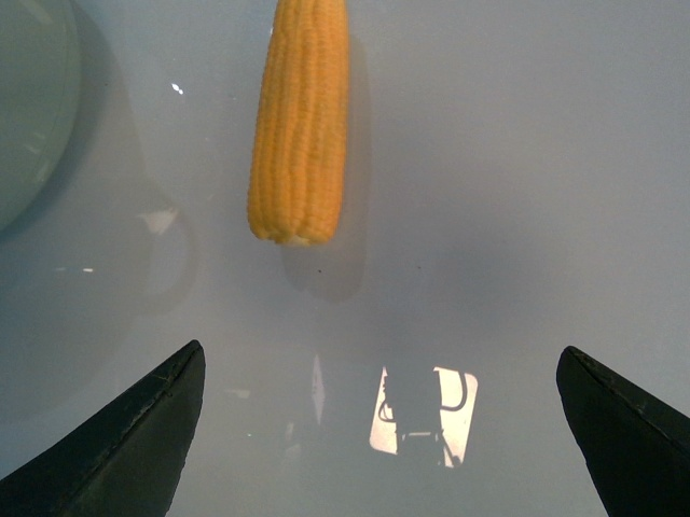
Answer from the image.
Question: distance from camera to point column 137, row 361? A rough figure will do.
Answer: About 0.27 m

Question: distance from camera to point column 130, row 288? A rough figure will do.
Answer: About 0.27 m

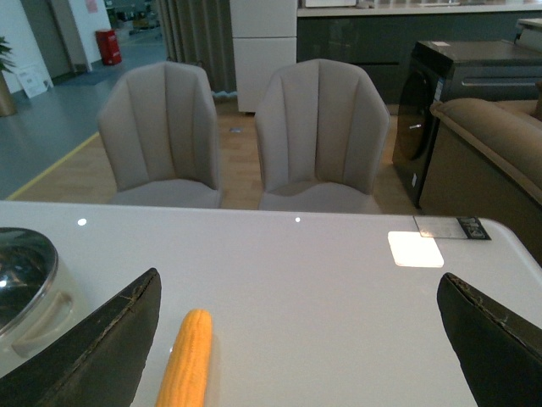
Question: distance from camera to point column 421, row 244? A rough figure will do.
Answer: About 0.66 m

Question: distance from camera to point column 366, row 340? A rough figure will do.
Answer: About 0.49 m

